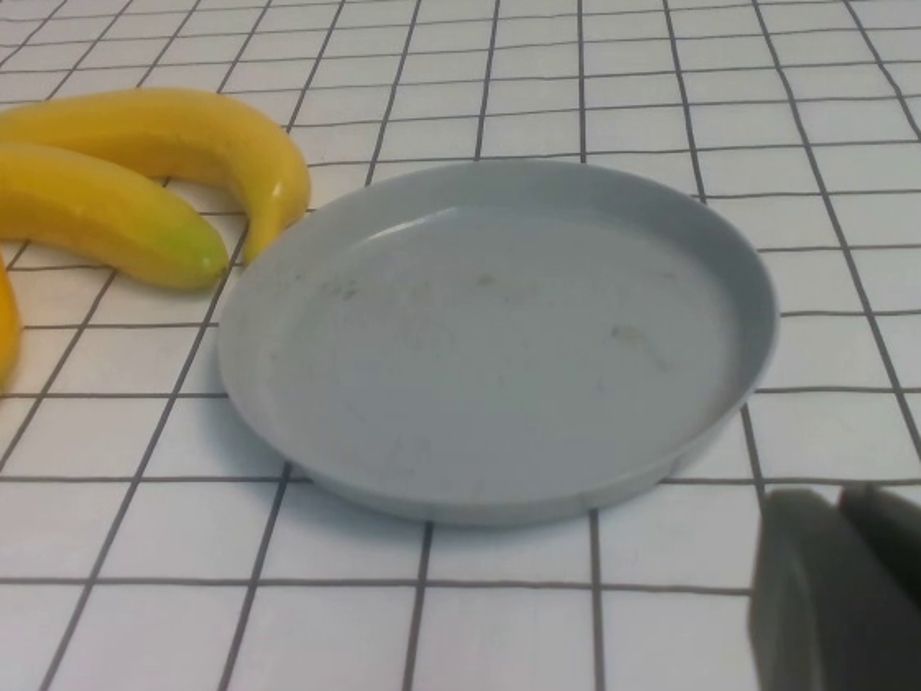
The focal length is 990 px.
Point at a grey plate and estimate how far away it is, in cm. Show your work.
Pixel: (492, 336)
Edges: (219, 343), (775, 343)
Apparent span = 775 - 219 = 556 px
Actual span: about 18.4 cm
Distance = focal length * actual span / apparent span = 990 * 18.4 / 556 = 32.8 cm
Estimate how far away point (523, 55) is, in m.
0.533
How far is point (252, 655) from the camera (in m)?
0.268
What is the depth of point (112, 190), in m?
0.385
